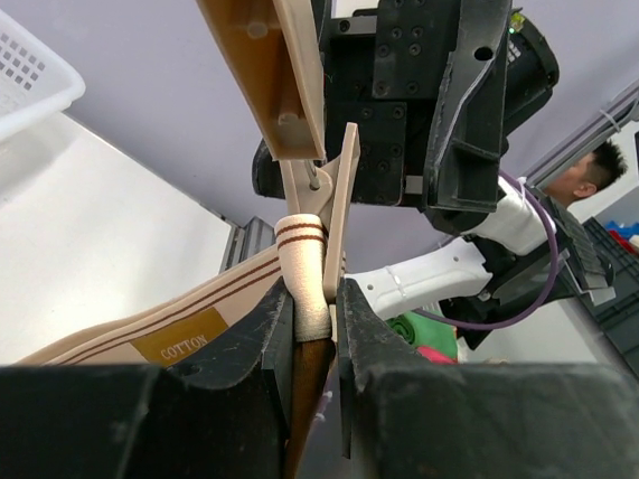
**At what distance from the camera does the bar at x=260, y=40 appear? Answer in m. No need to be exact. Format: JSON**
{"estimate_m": 0.09}

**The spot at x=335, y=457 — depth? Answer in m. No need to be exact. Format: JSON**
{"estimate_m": 0.53}

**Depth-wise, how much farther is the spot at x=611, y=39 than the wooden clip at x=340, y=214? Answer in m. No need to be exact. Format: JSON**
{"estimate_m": 0.47}

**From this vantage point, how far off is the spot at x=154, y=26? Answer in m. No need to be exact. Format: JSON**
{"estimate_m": 0.59}

